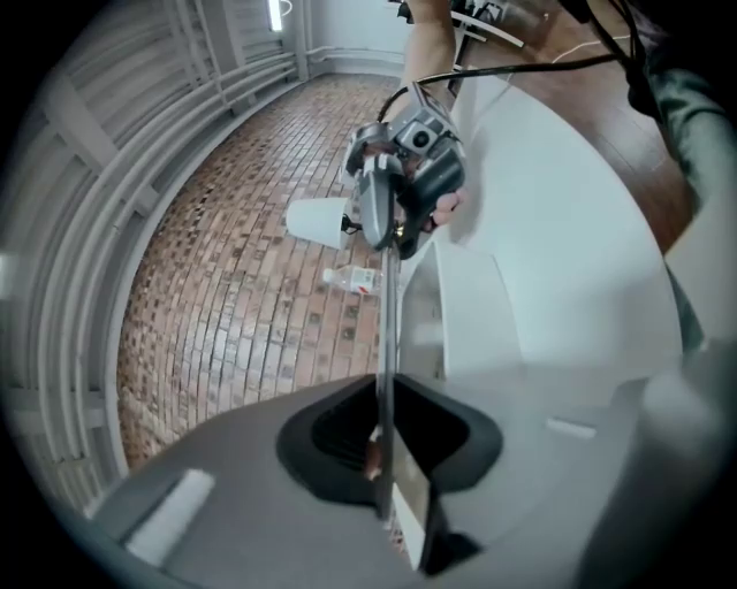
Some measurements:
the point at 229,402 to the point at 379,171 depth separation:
31 cm.
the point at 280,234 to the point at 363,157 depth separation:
50 cm.
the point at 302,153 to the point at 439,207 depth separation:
71 cm.
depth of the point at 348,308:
61 cm.
